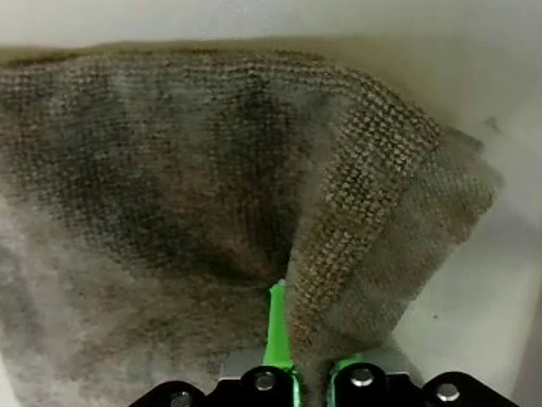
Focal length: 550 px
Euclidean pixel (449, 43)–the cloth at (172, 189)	3.0 inches.
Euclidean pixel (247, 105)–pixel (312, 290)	1.8 inches.
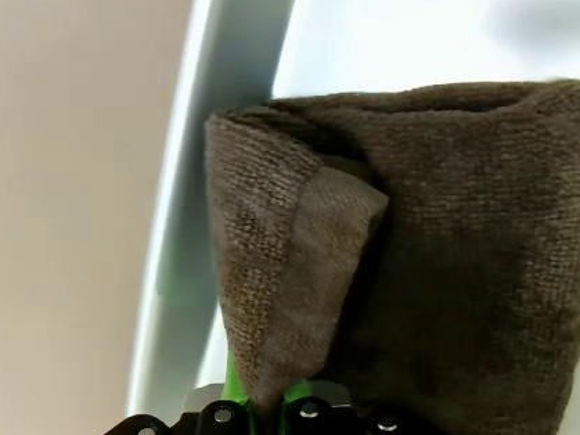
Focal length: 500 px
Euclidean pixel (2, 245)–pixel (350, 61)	7.7 inches.
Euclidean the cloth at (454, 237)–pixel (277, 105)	2.1 inches.
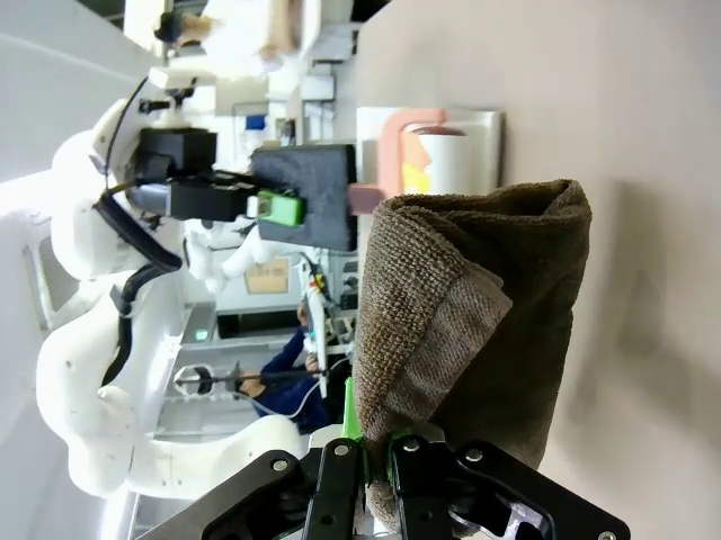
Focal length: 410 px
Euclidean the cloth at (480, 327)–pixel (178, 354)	206.1 inches.
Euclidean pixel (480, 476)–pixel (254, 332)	211.9 inches.
